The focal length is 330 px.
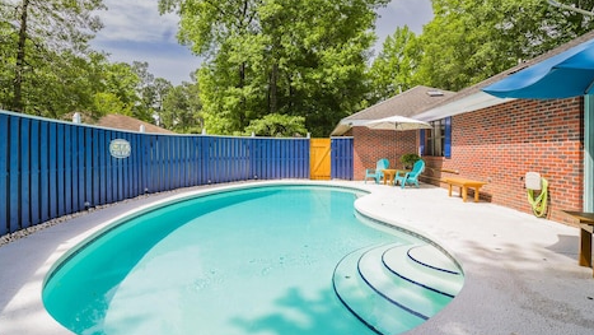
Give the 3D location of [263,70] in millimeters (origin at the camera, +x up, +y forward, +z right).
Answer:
(5574, 19319, -1979)

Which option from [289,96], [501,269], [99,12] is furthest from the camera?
[289,96]

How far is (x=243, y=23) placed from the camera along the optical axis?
21.0 metres

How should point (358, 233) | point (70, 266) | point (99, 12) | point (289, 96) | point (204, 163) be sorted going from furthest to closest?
point (289, 96) → point (99, 12) → point (204, 163) → point (358, 233) → point (70, 266)

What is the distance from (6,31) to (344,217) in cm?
1848

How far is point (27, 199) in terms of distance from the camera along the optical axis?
205 inches

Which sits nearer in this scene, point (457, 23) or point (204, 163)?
point (204, 163)

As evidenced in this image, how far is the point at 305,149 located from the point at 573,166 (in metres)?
10.8

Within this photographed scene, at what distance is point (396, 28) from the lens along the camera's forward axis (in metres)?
28.6

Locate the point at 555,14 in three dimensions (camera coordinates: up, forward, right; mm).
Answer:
(7471, 17329, 12637)

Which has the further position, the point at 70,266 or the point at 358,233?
the point at 358,233

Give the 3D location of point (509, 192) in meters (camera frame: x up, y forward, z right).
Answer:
(-0.54, 7.02, 4.34)

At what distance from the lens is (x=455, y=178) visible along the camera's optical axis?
9317mm

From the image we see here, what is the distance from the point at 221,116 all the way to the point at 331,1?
952 cm

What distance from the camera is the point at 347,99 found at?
21103 mm

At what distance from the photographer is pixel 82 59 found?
16.9m

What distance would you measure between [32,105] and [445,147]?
1939cm

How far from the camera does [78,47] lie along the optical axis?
16747 mm

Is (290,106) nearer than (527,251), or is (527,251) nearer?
(527,251)

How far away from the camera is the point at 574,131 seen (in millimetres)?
5234

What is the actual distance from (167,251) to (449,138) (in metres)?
8.59

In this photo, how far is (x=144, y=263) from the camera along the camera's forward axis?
4.81m

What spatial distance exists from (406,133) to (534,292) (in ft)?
38.2
